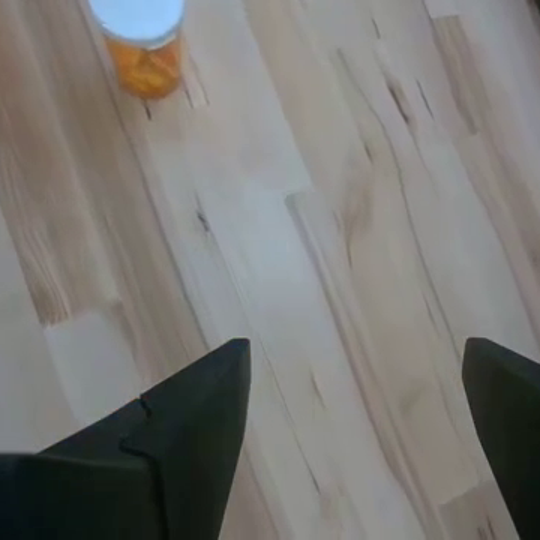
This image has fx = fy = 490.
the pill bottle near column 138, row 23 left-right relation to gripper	left
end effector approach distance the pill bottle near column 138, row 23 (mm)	164
